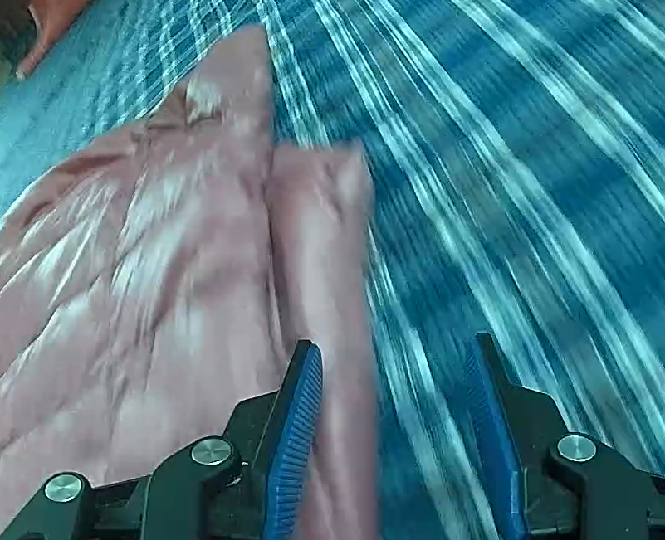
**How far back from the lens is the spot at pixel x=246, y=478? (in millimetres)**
80 mm from the camera.

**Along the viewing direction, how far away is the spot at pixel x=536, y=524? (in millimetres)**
Roughly 64 mm from the viewpoint.

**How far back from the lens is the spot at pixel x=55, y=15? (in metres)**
About 1.223 m.

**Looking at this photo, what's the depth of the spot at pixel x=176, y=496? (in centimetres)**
The camera is 7.1 cm from the spot at pixel x=176, y=496.

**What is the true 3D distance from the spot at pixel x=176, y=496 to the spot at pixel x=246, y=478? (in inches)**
About 0.5 in, straight-line.

